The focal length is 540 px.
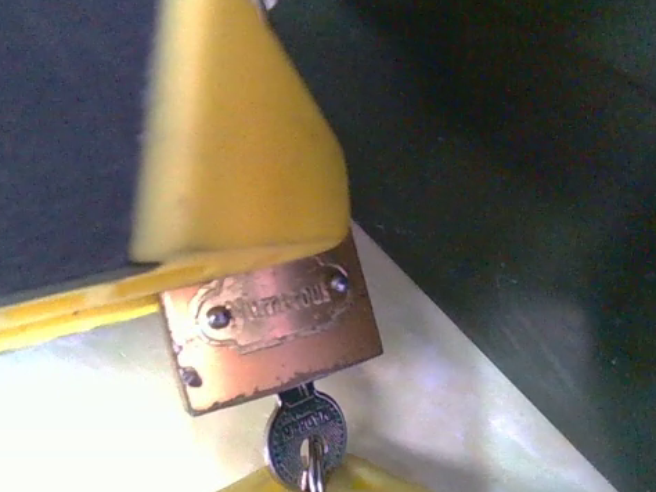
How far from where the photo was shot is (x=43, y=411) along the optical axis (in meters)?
0.106

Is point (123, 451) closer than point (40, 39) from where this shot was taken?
No

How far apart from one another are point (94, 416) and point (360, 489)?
0.194 ft

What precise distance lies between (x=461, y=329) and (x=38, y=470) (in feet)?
0.290

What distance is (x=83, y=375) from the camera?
0.110 metres

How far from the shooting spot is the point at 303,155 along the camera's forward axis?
0.062 metres

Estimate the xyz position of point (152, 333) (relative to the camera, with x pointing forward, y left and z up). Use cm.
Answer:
(11.4, 3.8, -1.9)

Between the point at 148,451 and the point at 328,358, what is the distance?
5.1cm

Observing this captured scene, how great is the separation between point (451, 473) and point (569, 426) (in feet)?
0.076

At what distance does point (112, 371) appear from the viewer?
110 millimetres

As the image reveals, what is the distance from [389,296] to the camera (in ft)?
0.377

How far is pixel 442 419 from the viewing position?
10.1 cm

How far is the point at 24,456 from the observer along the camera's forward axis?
0.333 feet

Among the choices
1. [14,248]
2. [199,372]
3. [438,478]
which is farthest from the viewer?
[438,478]

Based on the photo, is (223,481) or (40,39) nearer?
(40,39)

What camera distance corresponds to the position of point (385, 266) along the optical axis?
0.119 meters

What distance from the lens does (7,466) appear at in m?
0.101

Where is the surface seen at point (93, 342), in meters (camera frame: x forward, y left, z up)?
(0.113, 0.051, -0.021)

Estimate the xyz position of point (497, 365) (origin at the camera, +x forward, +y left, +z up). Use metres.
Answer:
(0.105, -0.033, -0.023)

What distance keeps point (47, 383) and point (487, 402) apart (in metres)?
0.090

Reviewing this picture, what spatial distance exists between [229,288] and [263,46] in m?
0.030

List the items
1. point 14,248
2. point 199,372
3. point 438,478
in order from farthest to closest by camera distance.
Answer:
point 438,478 > point 199,372 > point 14,248
